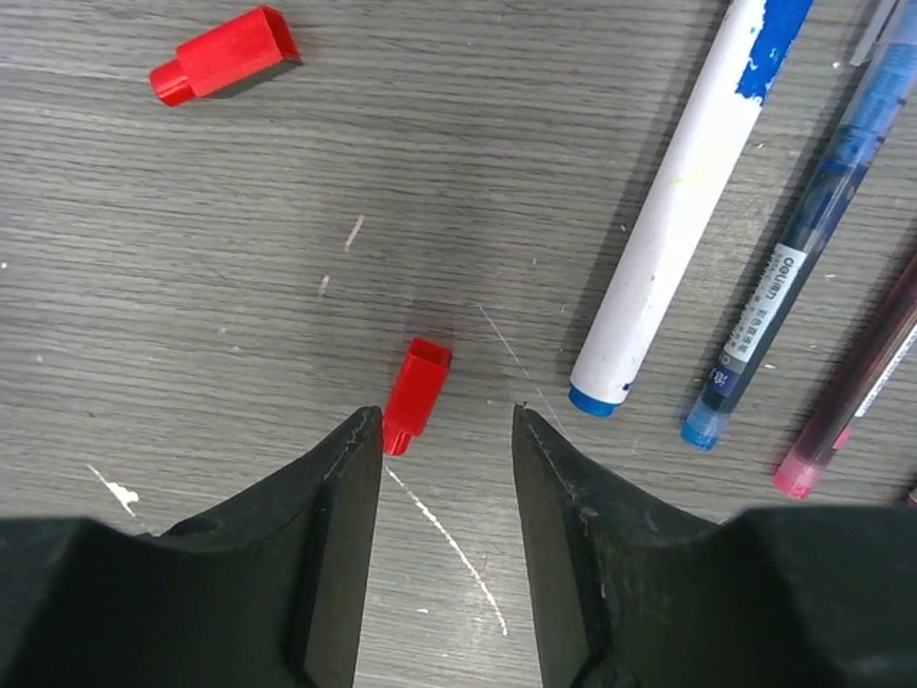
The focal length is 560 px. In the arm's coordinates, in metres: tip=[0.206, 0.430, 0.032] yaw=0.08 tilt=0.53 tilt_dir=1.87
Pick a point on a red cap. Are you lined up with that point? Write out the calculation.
Red cap: at (424, 369)
Where the gripper would land: (450, 391)
Error right in the image ≈ -0.005 m
Error up in the image ≈ 0.011 m
Image right, in the arm's axes = (cos(yaw), sin(yaw)) = (cos(0.08), sin(0.08)) = (0.997, 0.080)
Image up, in the arm's axes = (-sin(yaw), cos(yaw)) = (-0.080, 0.997)
Move = error right × image right + error up × image up = -0.005 × (0.997, 0.080) + 0.011 × (-0.080, 0.997) = (-0.006, 0.011) m
Goal = tip + move = (0.206, 0.430) + (-0.006, 0.011) = (0.200, 0.441) m
Length of the move = √((-0.006)² + 0.011²) = 0.013 m
Lined up (within 0.02 m)? 0.013 < 0.02, so yes
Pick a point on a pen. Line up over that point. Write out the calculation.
Pen: at (886, 85)
Where the gripper would land: (450, 391)
Error right in the image ≈ 0.094 m
Error up in the image ≈ 0.080 m
Image right, in the arm's axes = (cos(yaw), sin(yaw)) = (cos(0.08), sin(0.08)) = (0.997, 0.080)
Image up, in the arm's axes = (-sin(yaw), cos(yaw)) = (-0.080, 0.997)
Move = error right × image right + error up × image up = 0.094 × (0.997, 0.080) + 0.080 × (-0.080, 0.997) = (0.087, 0.087) m
Goal = tip + move = (0.206, 0.430) + (0.087, 0.087) = (0.293, 0.517) m
Length of the move = √(0.087² + 0.087²) = 0.123 m
Already lined up (within 0.02 m)? 0.123 ≥ 0.02, so no
